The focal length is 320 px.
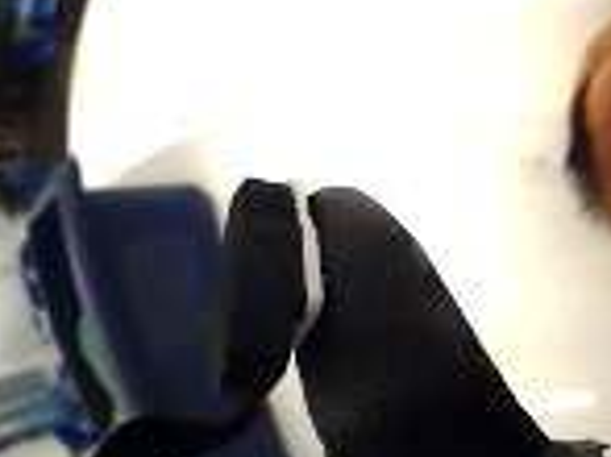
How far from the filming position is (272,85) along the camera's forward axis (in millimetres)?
196

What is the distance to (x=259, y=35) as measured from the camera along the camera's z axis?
0.630 feet

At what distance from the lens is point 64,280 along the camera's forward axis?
29.2 centimetres

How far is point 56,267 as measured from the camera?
287 millimetres
